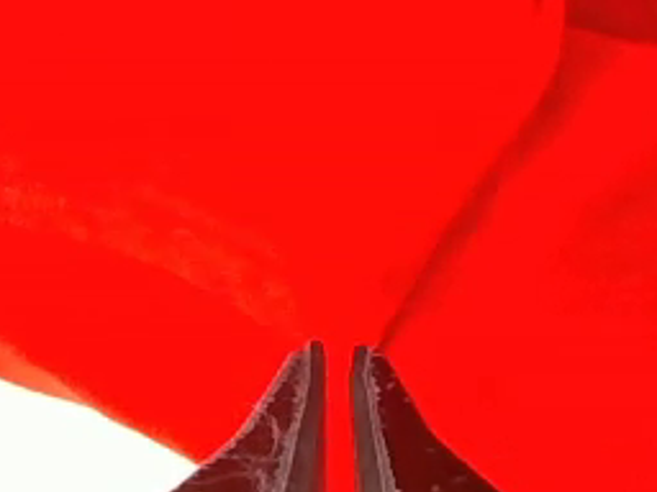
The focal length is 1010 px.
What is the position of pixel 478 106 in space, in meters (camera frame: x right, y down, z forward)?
(0.023, -0.021, 0.153)

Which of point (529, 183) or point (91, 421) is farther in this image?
point (91, 421)

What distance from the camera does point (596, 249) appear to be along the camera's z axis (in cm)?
16.6

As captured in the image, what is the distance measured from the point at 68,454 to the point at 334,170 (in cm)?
13.0

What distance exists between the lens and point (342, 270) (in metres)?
0.171

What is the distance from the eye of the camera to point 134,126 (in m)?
0.175

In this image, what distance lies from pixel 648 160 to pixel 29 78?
0.350 ft

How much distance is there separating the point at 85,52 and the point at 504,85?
0.241 ft

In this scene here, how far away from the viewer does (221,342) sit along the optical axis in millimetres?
200

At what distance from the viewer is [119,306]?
0.212 m

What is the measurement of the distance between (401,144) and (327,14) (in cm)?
2.4

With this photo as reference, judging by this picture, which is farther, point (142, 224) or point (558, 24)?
point (142, 224)

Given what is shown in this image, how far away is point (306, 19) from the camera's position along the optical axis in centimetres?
16.0

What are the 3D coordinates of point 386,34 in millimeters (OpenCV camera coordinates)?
(9, -33, 155)

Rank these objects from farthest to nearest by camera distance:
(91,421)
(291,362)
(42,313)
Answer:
1. (91,421)
2. (42,313)
3. (291,362)

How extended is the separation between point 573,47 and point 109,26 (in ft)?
0.257

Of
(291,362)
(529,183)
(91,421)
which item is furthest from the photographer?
(91,421)

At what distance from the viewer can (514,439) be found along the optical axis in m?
0.182

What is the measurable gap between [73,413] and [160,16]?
119mm

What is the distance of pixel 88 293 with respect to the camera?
0.216m

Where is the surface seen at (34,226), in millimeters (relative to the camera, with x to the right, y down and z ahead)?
(-59, -4, 203)

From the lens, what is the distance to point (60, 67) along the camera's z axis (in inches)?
6.95

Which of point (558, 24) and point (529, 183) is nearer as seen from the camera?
point (558, 24)
